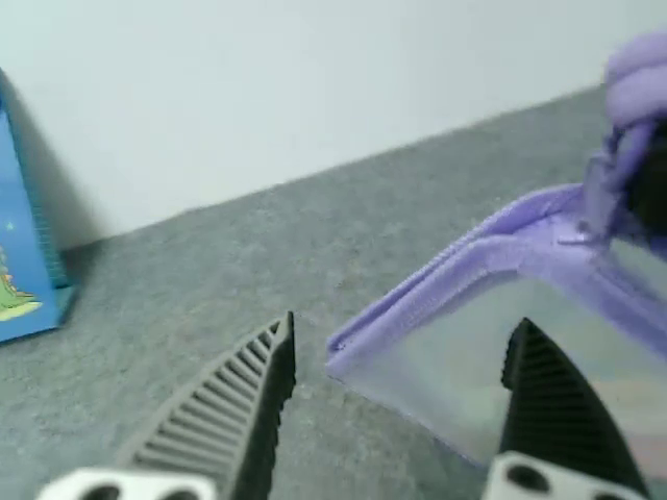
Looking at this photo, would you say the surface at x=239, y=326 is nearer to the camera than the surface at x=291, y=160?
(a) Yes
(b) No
a

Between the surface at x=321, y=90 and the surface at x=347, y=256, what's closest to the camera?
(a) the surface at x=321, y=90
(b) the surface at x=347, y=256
b

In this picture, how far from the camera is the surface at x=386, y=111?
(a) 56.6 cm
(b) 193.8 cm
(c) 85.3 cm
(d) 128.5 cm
a

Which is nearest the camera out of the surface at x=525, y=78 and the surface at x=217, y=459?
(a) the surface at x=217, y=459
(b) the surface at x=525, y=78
a

